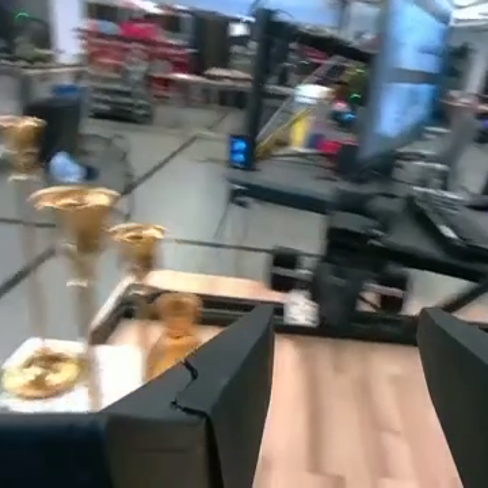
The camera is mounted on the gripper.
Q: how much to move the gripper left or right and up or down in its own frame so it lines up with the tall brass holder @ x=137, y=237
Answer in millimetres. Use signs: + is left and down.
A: 127, 39
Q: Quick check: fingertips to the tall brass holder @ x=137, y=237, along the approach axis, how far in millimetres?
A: 184
